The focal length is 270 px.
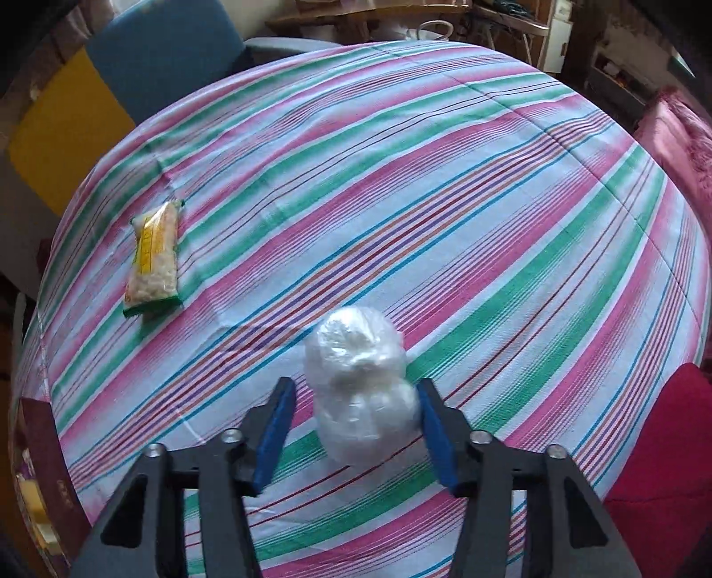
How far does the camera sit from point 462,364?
0.12m

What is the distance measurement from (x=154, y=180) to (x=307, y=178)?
0.19 metres

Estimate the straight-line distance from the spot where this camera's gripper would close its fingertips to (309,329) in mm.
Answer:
39

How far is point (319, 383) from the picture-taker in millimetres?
102

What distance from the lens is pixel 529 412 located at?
10.9 centimetres

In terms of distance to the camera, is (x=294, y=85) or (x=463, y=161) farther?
(x=294, y=85)

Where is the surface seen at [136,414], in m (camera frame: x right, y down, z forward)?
(-0.161, 0.076, 0.144)

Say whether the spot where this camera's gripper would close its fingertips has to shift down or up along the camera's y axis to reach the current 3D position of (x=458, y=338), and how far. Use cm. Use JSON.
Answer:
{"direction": "up", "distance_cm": 2.3}

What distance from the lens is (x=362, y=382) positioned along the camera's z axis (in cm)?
9.9

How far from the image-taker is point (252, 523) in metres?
0.11

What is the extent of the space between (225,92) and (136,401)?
0.34m

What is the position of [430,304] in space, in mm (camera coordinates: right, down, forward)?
(39, -3, 136)

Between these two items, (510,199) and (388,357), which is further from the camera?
(510,199)

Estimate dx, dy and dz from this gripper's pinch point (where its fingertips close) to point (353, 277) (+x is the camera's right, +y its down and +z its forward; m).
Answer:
(-0.001, -0.055, 0.019)

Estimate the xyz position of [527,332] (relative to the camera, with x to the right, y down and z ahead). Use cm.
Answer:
(9.0, 1.1, 12.2)

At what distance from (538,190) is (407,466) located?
193mm

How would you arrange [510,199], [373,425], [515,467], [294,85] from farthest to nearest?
[294,85] → [510,199] → [373,425] → [515,467]

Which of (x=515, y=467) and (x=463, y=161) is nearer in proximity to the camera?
(x=515, y=467)

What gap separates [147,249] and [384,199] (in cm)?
17.5

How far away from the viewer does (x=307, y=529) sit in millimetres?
107

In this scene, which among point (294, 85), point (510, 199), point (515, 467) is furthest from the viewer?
point (294, 85)

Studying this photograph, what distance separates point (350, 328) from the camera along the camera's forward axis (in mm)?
105

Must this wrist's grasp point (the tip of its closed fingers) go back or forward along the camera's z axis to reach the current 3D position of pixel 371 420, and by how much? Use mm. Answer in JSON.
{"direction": "back", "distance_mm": 35}

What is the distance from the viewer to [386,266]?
147 millimetres

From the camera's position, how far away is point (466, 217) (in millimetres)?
148

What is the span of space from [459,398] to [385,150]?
173 millimetres

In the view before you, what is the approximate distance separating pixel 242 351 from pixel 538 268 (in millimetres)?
177
